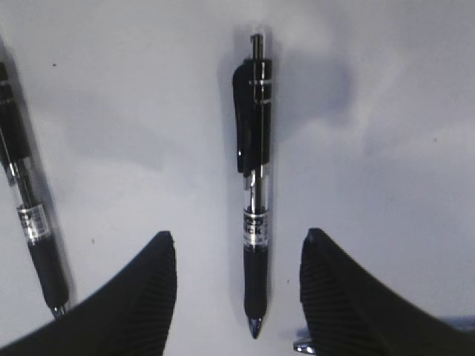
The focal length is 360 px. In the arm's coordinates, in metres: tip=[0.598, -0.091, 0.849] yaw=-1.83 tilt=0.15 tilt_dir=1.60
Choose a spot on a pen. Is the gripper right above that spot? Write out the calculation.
Pen: pixel (251, 78)
Going straight down, the gripper lands at: (246, 181)
Error right in the image: about 0.001 m
Error up in the image: about 0.044 m
Image right, in the arm's axes = (cos(yaw), sin(yaw)) = (cos(-1.83), sin(-1.83)) = (-0.256, -0.967)
Image up, in the arm's axes = (-sin(yaw), cos(yaw)) = (0.967, -0.256)
Move = error right * image right + error up * image up = 0.001 * (-0.256, -0.967) + 0.044 * (0.967, -0.256) = (0.042, -0.012) m
Target = tip + move = (0.598, -0.091) + (0.042, -0.012) = (0.640, -0.103) m
Distance to move = sqrt(0.042^2 + (-0.012)^2) = 0.044 m
Lined up (within 0.02 m)? 0.044 >= 0.02, so no
